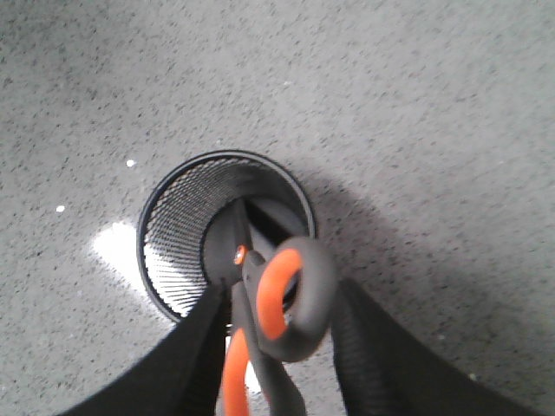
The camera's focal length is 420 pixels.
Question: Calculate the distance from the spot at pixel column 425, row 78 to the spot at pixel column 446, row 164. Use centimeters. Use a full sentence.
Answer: The straight-line distance between the spot at pixel column 425, row 78 and the spot at pixel column 446, row 164 is 6.6 centimetres.

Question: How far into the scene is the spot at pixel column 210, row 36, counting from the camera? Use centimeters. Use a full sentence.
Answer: The depth of the spot at pixel column 210, row 36 is 33.4 centimetres.

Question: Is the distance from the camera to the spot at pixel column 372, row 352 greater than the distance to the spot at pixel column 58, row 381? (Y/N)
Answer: N

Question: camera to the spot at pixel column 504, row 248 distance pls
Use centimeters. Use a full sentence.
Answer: Measured from the camera, the spot at pixel column 504, row 248 is 28.1 centimetres away.

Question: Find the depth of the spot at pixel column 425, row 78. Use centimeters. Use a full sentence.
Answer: The spot at pixel column 425, row 78 sits 31.0 centimetres from the camera.

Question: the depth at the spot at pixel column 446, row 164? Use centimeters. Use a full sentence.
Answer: The spot at pixel column 446, row 164 lies at roughly 29.6 centimetres from the camera.

